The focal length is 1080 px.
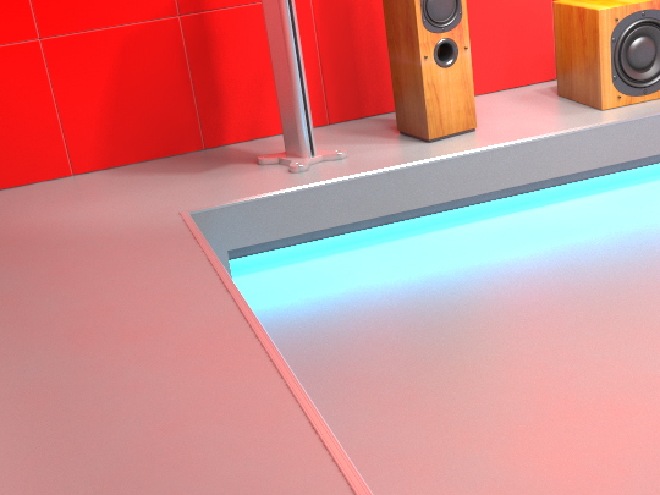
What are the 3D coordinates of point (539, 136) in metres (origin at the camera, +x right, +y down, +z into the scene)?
(0.72, -0.38, 3.74)

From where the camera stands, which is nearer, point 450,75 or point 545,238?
point 545,238

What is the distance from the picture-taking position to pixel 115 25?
4.00 meters

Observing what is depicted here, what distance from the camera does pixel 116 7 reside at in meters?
3.99

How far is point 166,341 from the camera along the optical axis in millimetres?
2496

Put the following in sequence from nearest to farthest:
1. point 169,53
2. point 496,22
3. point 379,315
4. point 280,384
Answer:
point 280,384, point 379,315, point 169,53, point 496,22

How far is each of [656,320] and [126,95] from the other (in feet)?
7.15

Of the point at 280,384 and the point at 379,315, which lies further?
the point at 379,315

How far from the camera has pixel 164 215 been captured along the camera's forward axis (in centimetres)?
346

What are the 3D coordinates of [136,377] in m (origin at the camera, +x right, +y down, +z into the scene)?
(-0.42, 0.28, 2.34)

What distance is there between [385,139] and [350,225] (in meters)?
0.37

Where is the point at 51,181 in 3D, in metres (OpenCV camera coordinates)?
(-1.02, -0.24, 4.07)

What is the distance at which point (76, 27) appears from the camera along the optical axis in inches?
156

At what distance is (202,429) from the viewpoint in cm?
207

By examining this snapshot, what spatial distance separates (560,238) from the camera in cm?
349

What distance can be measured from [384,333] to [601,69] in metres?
1.52

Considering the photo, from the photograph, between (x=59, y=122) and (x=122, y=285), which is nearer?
(x=122, y=285)

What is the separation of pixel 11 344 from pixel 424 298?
3.88ft

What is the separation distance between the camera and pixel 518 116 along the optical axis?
4048 mm

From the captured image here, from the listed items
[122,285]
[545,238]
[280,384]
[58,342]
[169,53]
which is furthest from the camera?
[169,53]

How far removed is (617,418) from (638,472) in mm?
228

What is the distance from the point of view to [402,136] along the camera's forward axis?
401 centimetres

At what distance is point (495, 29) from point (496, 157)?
92cm
